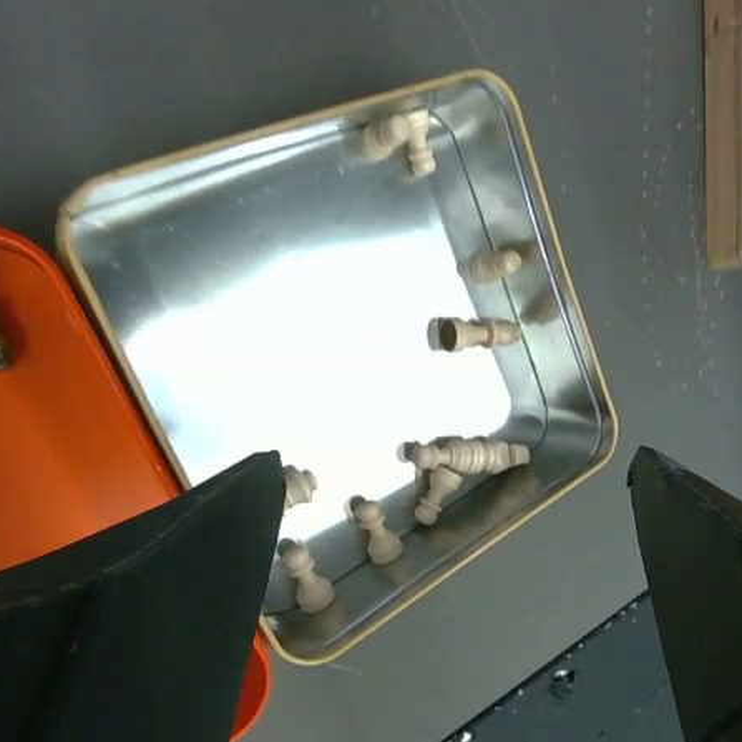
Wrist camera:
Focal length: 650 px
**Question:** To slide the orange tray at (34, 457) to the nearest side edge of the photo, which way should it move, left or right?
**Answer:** Left

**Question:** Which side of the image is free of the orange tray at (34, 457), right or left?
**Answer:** Right

